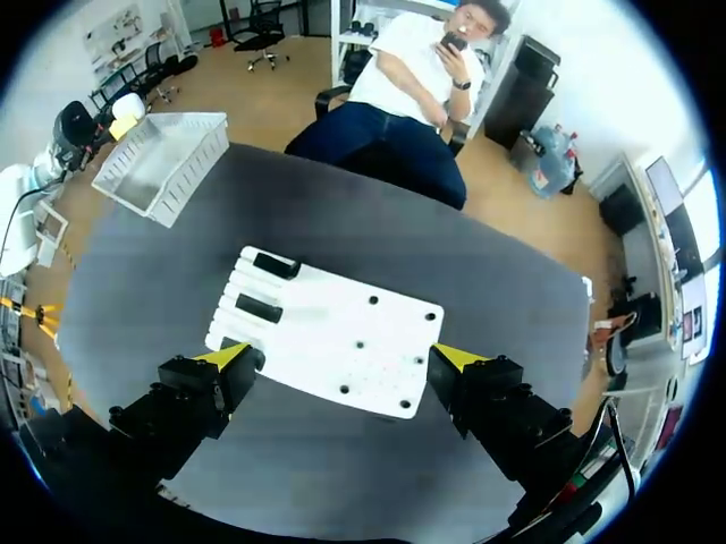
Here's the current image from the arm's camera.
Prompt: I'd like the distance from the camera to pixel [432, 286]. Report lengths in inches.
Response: The camera is 12.9 inches from pixel [432, 286].

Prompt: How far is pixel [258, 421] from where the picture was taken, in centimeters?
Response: 25.2 centimeters.

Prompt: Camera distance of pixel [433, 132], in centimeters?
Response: Roughly 77.5 centimeters.

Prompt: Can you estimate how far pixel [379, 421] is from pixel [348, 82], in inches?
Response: ~79.4 inches

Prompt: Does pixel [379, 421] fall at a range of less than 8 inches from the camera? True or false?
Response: false

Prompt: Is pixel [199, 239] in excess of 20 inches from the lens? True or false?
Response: false

